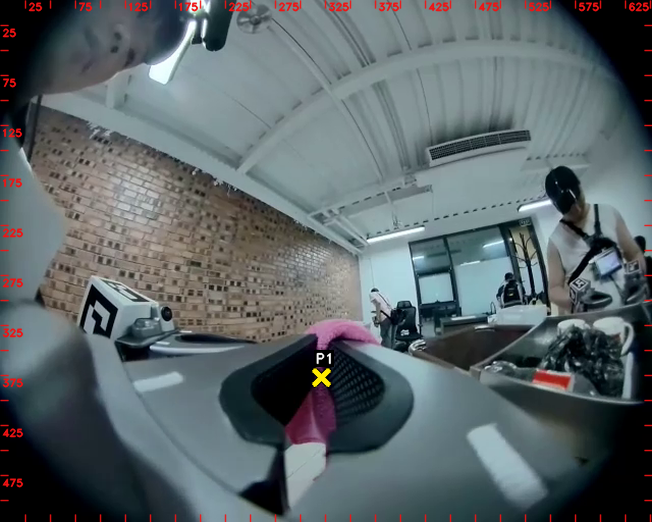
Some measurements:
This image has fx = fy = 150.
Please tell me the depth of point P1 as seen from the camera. 0.086 meters.
